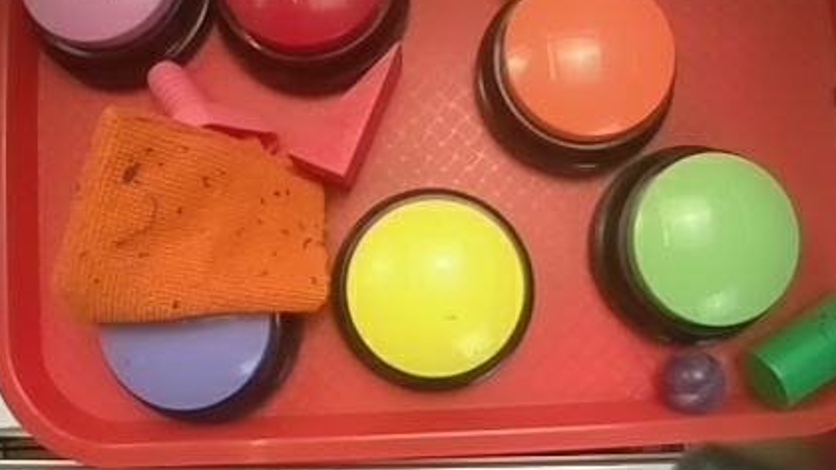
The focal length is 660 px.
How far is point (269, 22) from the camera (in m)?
0.285
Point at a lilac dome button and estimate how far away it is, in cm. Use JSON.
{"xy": [192, 359], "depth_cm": 27.8}
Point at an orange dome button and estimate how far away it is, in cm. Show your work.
Pixel: (586, 54)
Edge pixels: (508, 108), (664, 15)
Apparent span = √((664 − 508)² + (108 − 15)²) = 182 px
Physical span ≈ 7.8 cm
Distance from the camera = focal length × physical span ÷ apparent span = 660 × 7.8 ÷ 182 = 28.3 cm
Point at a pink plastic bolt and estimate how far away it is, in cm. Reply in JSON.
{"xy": [188, 94], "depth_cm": 29.7}
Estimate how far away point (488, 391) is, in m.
0.302
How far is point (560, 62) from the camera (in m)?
0.275
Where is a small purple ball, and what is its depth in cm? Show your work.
Pixel: (691, 379)
Edge pixels: (661, 382), (725, 382)
Apparent span = 725 − 661 = 64 px
Physical span ≈ 2.8 cm
Distance from the camera = focal length × physical span ÷ apparent span = 660 × 2.8 ÷ 64 = 28.9 cm
